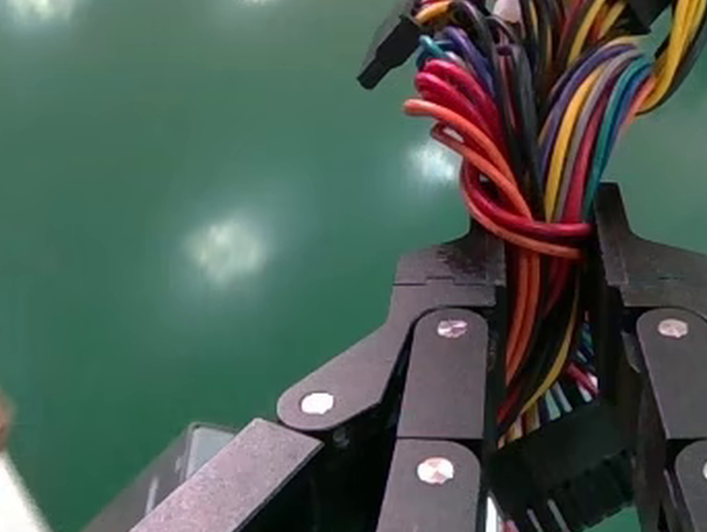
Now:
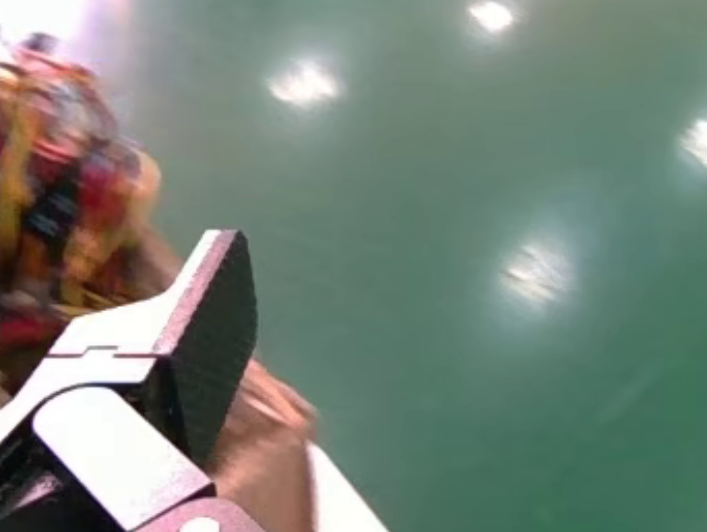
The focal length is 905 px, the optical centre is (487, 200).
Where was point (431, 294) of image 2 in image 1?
[123, 266]
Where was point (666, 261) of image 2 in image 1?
[355, 282]
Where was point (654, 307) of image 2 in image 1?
[333, 322]
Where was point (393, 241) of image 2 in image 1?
[98, 204]
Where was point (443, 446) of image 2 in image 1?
[99, 416]
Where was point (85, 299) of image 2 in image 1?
out of view
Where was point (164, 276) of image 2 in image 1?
out of view
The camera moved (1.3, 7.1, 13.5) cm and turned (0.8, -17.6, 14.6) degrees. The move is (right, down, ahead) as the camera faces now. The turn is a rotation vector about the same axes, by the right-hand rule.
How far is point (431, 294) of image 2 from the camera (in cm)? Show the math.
Match in image 1: (123, 266)
Lens distortion: small
With the camera's turn undone = (123, 266) rotated by (-0.8, 17.6, -14.6) degrees = (443, 324)
Shift in y = 324 − 294 = 30 px
Pixels from centre = 324 − 200 = 124 px
Depth = (focal length × move down − pixels from centre × move ahead) ÷ shift = (905 × 7.1 − 124 × 13.5) ÷ 30 = (6425.5 − 1674) ÷ 30 = 4751.5 ÷ 30 = 158.4 cm
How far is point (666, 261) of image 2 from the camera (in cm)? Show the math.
Match in image 1: (355, 282)
Lens distortion: small
With the camera's turn undone = (355, 282) rotated by (-0.8, 17.6, -14.6) degrees = (659, 290)
Shift in y = 290 − 261 = 29 px
Pixels from centre = 290 − 200 = 90 px
Depth = (focal length × move down − pixels from centre × move ahead) ÷ shift = (905 × 7.1 − 90 × 13.5) ÷ 29 = (6425.5 − 1215) ÷ 29 = 5210.5 ÷ 29 = 179.7 cm
